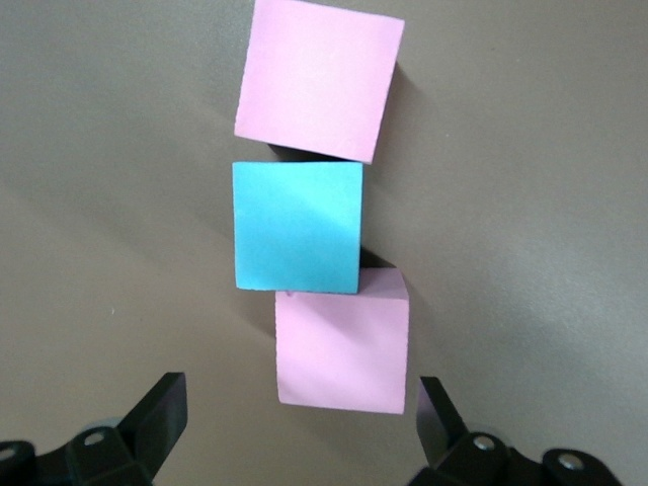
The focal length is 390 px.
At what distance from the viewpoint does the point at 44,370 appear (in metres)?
0.279

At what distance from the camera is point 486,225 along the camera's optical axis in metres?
0.229

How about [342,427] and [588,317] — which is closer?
[588,317]

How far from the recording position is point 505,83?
0.213m

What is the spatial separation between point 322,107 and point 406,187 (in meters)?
0.081

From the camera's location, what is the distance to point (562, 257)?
0.229 meters

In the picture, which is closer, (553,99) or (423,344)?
(553,99)

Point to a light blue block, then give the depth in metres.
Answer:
(298,226), 0.181 metres

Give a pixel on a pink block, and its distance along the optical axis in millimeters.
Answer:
(342, 340), 189 millimeters

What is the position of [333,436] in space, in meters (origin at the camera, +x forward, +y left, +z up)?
(0.267, -0.004, -0.130)

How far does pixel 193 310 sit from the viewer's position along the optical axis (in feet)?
0.847

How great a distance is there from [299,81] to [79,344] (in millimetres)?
237

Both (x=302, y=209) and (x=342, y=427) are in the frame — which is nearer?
(x=302, y=209)

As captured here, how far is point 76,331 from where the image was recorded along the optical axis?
0.270 m

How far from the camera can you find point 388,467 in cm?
26.8

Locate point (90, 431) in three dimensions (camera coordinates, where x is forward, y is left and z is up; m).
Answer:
(0.105, 0.064, -0.050)

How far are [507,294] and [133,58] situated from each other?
0.866 feet

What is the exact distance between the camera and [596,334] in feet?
0.773

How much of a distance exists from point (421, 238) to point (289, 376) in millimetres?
110
